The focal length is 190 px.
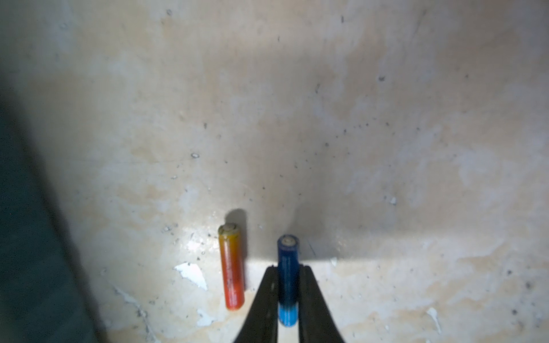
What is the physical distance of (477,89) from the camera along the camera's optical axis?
87 millimetres

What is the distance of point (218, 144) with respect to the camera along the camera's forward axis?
9.0 centimetres

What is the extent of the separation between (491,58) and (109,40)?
164mm

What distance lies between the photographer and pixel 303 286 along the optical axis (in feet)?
0.255

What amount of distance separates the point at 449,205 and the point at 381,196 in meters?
0.036

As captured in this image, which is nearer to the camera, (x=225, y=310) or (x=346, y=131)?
(x=346, y=131)

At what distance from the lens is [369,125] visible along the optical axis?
0.089 metres

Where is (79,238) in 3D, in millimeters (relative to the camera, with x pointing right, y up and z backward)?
(-102, -33, -98)

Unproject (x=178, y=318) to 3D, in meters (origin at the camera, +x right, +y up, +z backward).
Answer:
(-0.058, -0.080, -0.111)

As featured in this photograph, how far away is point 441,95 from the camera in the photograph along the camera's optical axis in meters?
0.087

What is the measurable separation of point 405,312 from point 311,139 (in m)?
0.112

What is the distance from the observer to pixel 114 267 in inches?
4.04

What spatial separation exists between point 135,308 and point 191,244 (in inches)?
2.03

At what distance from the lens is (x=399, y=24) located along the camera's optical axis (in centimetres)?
8.1

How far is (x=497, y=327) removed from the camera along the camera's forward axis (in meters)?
0.118
